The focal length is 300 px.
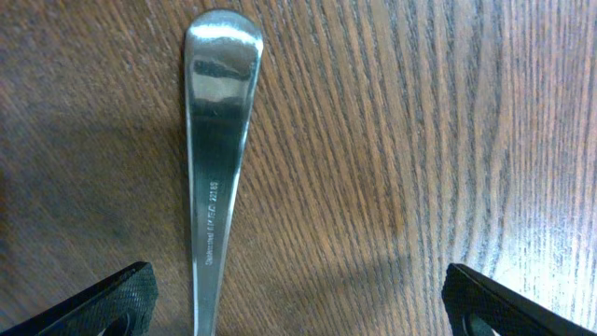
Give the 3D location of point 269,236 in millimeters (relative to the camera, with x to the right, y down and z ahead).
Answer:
(-9, 24, 105)

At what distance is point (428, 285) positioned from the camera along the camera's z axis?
0.376 ft

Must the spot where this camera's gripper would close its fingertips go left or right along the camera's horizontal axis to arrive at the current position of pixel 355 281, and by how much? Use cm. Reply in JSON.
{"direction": "right", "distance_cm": 2.3}

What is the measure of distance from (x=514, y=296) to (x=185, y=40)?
3.99 inches

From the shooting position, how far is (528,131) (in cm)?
9.1

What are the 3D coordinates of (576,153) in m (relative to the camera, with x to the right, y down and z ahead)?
(0.088, -0.004, 0.094)

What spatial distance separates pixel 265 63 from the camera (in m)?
0.08

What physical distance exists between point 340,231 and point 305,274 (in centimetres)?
2.3

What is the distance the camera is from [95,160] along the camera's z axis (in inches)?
3.63

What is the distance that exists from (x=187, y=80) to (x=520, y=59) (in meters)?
0.09

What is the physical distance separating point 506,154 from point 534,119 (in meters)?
0.01

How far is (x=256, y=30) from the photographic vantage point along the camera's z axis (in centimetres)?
7.8

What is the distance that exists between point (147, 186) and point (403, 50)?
86 millimetres

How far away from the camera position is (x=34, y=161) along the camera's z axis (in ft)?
0.30

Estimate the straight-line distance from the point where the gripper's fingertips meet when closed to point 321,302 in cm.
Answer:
3.0

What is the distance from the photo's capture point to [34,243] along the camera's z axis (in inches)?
4.09

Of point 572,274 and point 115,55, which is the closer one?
point 115,55

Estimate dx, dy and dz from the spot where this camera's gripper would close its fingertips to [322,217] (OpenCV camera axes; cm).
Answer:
(0.9, -1.8, 0.7)

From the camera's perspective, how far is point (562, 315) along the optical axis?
12.2cm

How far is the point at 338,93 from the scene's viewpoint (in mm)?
86

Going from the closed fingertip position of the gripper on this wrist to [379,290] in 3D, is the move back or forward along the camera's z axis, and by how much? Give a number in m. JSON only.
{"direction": "forward", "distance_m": 0.020}

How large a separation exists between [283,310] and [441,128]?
88mm

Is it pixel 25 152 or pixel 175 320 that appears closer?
pixel 25 152

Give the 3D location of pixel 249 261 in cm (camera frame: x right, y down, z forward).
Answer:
(-1.7, 3.4, 10.9)
